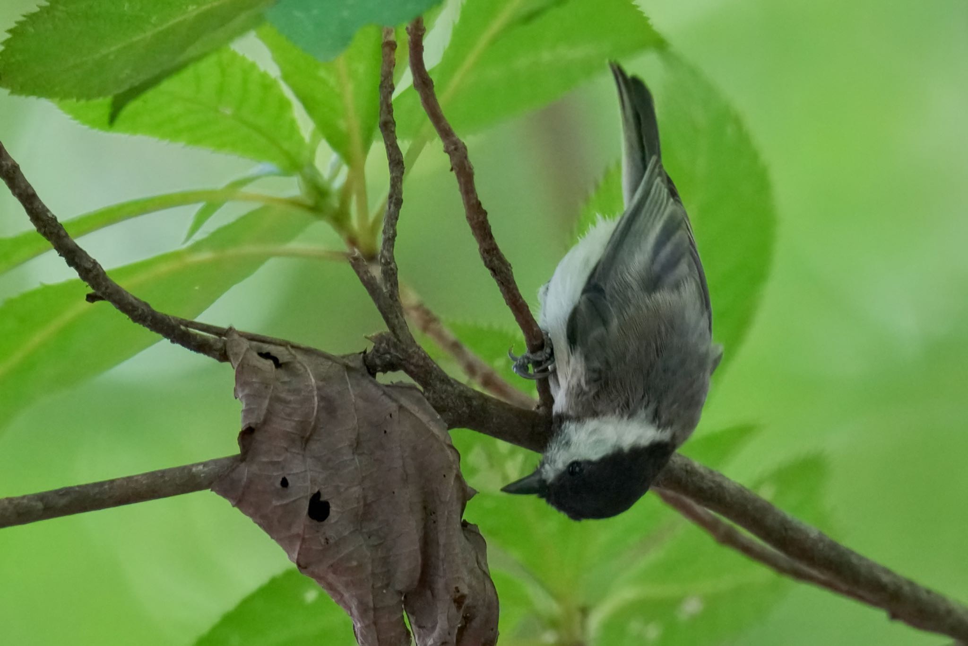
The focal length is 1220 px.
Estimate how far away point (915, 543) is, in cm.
49.1
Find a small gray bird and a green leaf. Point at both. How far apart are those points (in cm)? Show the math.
Small gray bird: at (622, 338), depth ≈ 34.2 cm
Green leaf: at (719, 195), depth ≈ 30.3 cm
Gap in the image plane ≈ 4.1 cm
Depth gap = 34.2 − 30.3 = 3.9 cm
Total distance = √(gap in the image plane² + depth gap²) = √(4.1² + 3.9²) = 5.7 cm
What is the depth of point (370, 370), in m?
0.227
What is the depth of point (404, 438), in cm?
22.2
